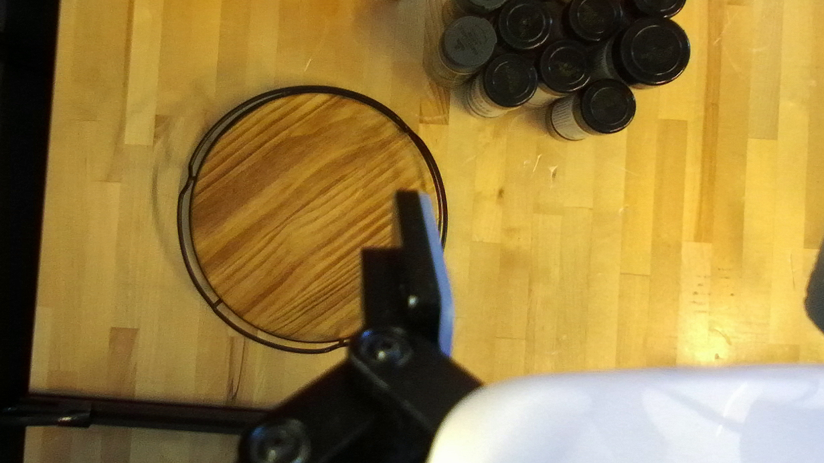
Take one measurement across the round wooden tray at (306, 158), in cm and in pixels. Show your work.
Real size ≈ 24.5 cm
Opposite edges: (211, 306), (394, 113)
Size in the image = √((394 − 211)² + (306 − 113)²) = 266 px
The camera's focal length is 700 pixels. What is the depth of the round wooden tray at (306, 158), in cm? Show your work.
Distance from the camera = focal length × real size / size in the image = 700 × 24.5 / 266 = 64.5 cm
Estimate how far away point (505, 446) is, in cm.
7.3
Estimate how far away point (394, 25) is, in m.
0.675
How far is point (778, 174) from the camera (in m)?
0.666
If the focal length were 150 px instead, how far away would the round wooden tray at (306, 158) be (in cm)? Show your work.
Distance from the camera = focal length × real size / size in the image = 150 × 24.5 / 266 = 13.8 cm
